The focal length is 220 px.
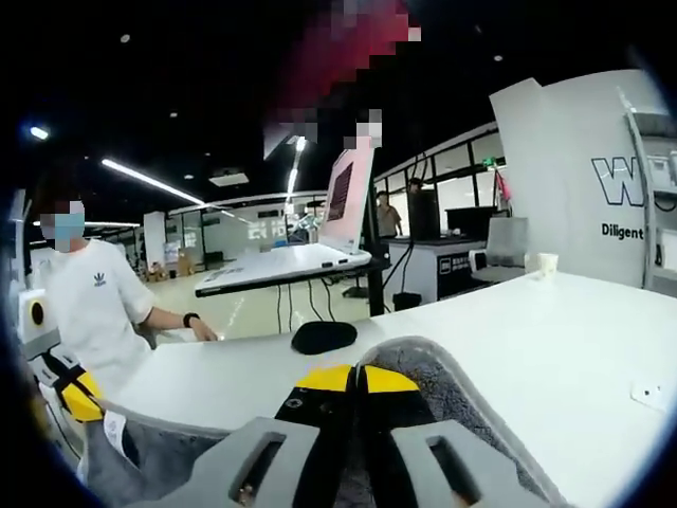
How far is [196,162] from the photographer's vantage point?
3321mm

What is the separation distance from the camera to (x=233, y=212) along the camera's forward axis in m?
5.05

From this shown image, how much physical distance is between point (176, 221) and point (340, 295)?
17.300 ft

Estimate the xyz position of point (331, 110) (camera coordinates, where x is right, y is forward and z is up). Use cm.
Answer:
(-3.7, 38.1, 31.9)

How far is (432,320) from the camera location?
0.39m

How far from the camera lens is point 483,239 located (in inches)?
81.25

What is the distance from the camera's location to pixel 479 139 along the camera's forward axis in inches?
109.72

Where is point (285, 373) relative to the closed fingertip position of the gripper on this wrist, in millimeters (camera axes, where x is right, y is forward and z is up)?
(-94, 128, -84)

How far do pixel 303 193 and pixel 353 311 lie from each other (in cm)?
355.6

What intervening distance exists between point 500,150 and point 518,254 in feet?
6.24

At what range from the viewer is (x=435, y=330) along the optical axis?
13.52 inches

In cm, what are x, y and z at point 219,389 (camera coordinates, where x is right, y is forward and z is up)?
(-15.8, 20.7, -15.2)

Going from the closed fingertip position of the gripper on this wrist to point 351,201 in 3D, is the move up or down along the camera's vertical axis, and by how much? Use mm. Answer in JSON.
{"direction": "up", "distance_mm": 163}

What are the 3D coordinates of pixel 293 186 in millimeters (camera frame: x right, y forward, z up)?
(-1367, 5099, 1909)

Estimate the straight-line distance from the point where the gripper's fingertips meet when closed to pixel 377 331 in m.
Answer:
0.25

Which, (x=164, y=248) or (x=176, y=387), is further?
(x=164, y=248)

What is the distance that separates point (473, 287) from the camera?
1938 mm

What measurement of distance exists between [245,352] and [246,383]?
3.35 inches

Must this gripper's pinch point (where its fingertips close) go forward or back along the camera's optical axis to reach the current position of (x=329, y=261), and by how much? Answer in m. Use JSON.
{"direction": "forward", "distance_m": 0.179}

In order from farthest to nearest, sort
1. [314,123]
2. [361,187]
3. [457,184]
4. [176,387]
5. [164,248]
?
[164,248] > [457,184] > [314,123] > [361,187] > [176,387]

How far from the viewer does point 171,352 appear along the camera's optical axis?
0.28 m

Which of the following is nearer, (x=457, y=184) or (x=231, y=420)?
(x=231, y=420)

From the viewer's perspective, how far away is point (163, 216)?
468.9cm

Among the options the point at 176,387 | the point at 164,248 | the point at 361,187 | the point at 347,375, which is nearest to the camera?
the point at 347,375

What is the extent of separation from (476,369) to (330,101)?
0.50 meters

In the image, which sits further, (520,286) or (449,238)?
(449,238)

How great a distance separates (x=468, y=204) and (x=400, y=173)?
2.16 meters
